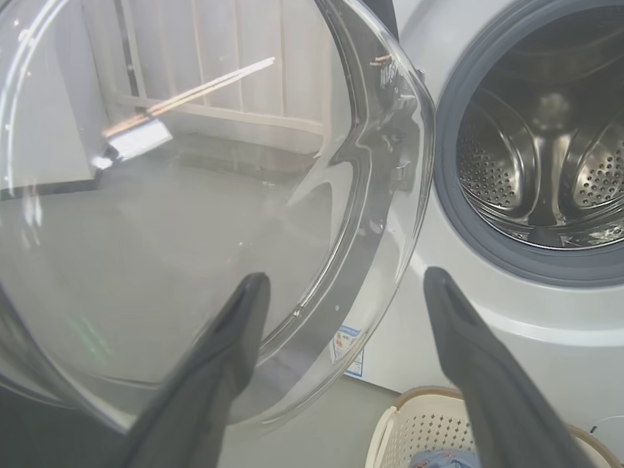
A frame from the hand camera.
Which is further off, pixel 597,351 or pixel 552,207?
pixel 552,207
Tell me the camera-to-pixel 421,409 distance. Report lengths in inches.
18.6
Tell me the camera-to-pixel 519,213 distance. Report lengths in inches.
26.9
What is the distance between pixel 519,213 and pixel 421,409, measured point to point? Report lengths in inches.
17.4
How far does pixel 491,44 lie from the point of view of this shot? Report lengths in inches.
13.5
